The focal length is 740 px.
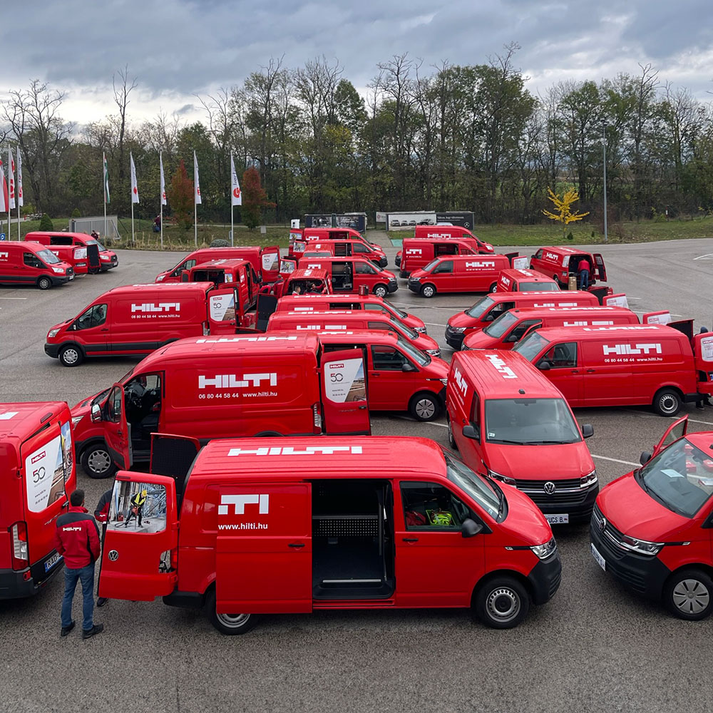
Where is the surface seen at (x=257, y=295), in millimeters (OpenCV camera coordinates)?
(-3009, -1857, 22609)

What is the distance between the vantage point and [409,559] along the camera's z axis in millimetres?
7160

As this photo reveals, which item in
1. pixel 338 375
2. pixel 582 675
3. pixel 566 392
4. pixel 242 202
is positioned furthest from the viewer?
pixel 242 202

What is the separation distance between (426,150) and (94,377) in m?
54.6

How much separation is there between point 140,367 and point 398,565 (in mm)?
6048

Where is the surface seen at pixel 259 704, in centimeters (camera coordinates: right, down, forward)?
(-82, 295, 628)

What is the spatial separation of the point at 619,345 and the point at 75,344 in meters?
12.7

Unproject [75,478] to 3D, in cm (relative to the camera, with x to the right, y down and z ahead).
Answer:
(-383, 167, 1014)

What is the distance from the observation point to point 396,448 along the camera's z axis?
7879 mm

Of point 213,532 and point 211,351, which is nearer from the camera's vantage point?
point 213,532

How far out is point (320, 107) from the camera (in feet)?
224

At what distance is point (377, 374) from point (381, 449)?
6.32 metres

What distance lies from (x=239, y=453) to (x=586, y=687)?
154 inches

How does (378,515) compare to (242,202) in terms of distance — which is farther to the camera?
(242,202)

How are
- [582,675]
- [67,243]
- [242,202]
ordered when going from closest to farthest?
1. [582,675]
2. [67,243]
3. [242,202]

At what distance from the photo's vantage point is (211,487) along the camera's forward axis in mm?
7109

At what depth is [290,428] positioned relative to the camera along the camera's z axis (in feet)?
37.1

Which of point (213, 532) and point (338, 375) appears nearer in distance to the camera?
point (213, 532)

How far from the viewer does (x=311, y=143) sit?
6475cm

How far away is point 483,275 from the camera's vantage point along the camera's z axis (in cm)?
2908

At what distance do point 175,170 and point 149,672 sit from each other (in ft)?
216

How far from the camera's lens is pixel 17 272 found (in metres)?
30.7

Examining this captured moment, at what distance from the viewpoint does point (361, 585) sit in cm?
738
